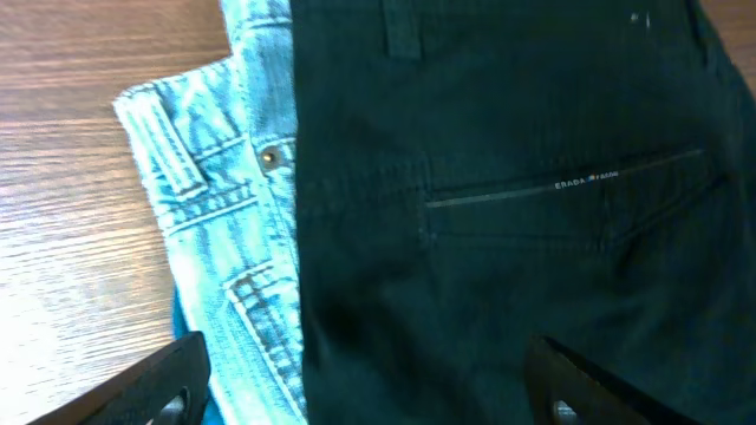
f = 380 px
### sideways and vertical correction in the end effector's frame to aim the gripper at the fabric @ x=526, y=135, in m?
Move the gripper 0.057 m right and 0.038 m up.

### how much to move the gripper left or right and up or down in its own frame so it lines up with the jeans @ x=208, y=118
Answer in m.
The sideways and vertical offset from the gripper's axis to the jeans @ x=208, y=118 is 0.072 m left and 0.039 m up.

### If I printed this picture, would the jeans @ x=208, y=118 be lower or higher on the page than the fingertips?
The jeans @ x=208, y=118 is higher in the picture.

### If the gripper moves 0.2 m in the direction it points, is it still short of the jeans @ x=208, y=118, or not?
No

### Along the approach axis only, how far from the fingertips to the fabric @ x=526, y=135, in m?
0.071 m more.

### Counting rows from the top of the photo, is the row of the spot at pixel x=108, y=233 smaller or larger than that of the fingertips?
The row number is smaller for the spot at pixel x=108, y=233.

